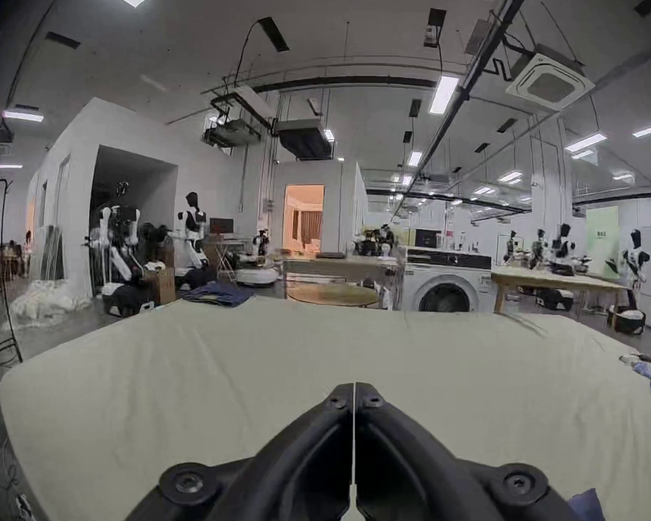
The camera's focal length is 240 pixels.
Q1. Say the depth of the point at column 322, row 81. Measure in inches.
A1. About 135.1 inches from the camera.

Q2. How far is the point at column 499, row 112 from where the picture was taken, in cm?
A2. 494.0 centimeters from the camera.

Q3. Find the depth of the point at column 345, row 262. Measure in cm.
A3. It's about 156.9 centimeters away.

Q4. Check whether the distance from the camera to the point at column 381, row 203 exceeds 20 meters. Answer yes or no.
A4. no

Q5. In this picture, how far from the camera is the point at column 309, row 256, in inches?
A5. Somewhere near 68.6 inches.

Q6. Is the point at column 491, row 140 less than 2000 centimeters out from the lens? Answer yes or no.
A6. yes

